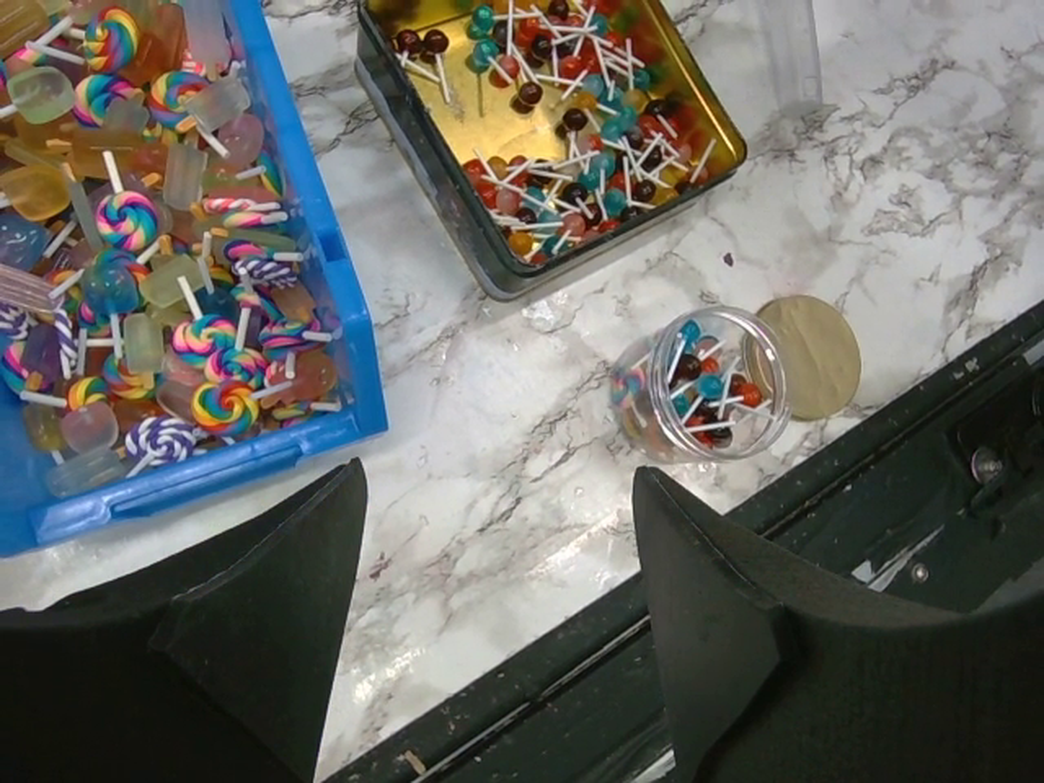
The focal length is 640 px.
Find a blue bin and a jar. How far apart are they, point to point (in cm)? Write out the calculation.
Blue bin: at (35, 521), depth ≈ 24.3 cm
Jar: at (697, 390), depth ≈ 35.0 cm
Offset in the image plane ≈ 28.7 cm
Depth offset = 35.0 - 24.3 = 10.7 cm
Distance = sqrt(offset in the image plane^2 + depth offset^2) = sqrt(28.7^2 + 10.7^2) = 30.6 cm
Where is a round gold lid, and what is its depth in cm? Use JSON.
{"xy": [821, 359], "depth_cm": 42.2}
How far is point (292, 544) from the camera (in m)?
0.102
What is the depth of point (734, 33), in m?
0.458
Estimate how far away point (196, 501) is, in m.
0.307
